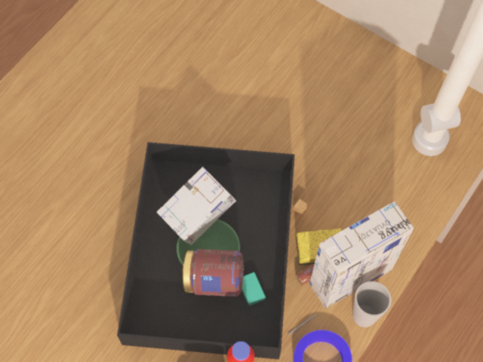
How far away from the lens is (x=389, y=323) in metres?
2.370

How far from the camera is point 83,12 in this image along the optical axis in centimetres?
188.4

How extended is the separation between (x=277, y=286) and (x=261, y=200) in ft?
0.613

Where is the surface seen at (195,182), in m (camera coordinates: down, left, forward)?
(0.004, 0.089, 1.565)

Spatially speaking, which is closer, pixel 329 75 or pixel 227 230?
pixel 227 230

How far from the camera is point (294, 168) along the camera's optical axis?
1716 millimetres

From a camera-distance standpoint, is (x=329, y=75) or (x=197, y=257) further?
(x=329, y=75)

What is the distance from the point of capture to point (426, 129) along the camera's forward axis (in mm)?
1654

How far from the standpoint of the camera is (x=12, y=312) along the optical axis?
1581 millimetres

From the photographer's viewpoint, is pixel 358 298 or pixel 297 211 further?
pixel 297 211

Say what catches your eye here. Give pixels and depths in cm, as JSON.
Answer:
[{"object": "block", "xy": [252, 289], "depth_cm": 158.2}, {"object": "bottle", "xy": [241, 353], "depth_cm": 139.5}]

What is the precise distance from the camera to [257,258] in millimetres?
1628

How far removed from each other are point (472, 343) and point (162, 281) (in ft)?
3.731

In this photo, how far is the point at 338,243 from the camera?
1404mm

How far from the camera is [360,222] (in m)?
1.420

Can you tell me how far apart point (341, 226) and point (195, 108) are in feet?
1.350

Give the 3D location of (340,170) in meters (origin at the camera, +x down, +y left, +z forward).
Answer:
(-0.021, -0.208, 1.714)

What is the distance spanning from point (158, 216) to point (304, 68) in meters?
0.474
